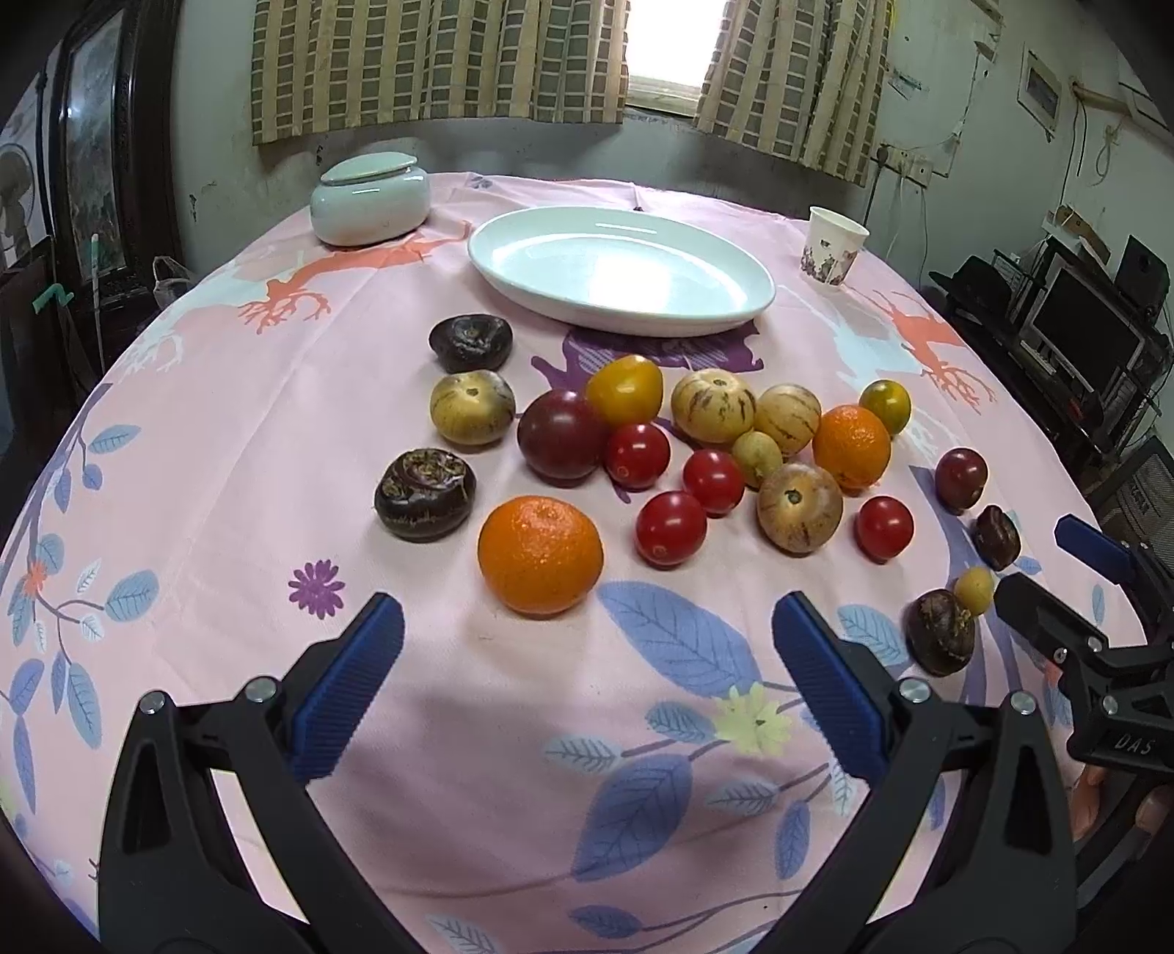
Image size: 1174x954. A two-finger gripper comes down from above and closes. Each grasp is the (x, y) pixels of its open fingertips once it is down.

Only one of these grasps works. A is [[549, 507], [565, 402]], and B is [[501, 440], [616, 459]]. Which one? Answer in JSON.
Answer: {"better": "A", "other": "finger_hits_object"}

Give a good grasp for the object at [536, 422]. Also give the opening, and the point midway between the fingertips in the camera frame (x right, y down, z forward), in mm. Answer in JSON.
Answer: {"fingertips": [[501, 445], [681, 465]], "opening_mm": 85, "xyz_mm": [3, -5, 209]}

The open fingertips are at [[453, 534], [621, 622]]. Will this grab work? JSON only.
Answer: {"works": true}

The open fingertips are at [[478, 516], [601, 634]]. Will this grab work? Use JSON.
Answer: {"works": true}

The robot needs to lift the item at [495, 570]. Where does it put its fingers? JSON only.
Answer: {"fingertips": [[452, 559], [627, 573]]}

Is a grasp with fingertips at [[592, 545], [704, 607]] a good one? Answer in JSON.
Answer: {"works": false, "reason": "slips"}

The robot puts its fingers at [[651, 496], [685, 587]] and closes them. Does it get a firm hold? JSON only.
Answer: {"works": true}

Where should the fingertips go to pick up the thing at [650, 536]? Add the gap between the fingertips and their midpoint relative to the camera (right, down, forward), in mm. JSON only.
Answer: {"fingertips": [[611, 514], [721, 564]], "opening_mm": 51, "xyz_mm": [33, 31, 184]}

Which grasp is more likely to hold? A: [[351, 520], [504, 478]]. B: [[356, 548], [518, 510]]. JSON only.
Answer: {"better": "A", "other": "slips"}

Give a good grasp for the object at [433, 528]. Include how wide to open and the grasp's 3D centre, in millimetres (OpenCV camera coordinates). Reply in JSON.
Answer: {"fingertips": [[355, 516], [500, 480]], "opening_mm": 66, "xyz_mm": [-68, 14, 185]}

